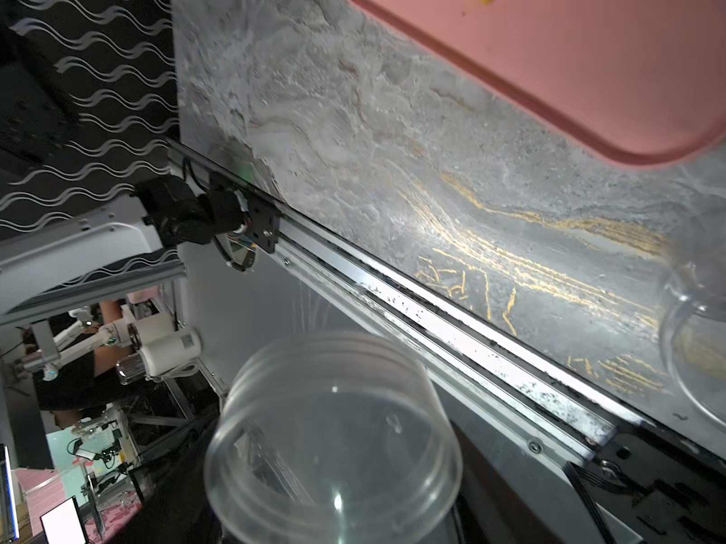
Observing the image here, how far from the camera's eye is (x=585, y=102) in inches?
8.27

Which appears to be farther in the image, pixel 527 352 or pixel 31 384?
pixel 31 384

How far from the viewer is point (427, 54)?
262 millimetres

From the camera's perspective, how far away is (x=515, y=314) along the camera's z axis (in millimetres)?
274

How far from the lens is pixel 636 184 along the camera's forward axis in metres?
0.21

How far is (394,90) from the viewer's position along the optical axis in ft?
0.94

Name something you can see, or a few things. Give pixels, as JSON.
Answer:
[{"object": "clear lid", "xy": [332, 438]}]

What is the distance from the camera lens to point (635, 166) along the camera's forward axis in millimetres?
195

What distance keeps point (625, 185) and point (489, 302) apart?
0.12 metres

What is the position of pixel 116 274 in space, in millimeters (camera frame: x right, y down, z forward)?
(-557, 6, 634)

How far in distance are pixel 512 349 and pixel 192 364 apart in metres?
0.80

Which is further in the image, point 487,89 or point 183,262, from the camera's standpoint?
point 183,262

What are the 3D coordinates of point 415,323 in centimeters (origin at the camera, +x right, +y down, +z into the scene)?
(5.5, 5.2, 34.4)

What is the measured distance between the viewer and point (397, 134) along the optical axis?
29.8 cm

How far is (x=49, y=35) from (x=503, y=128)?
0.69 m

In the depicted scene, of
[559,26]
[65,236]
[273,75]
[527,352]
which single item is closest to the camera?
[559,26]

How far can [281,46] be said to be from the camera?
0.36 metres

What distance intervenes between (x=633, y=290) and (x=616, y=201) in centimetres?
5.8
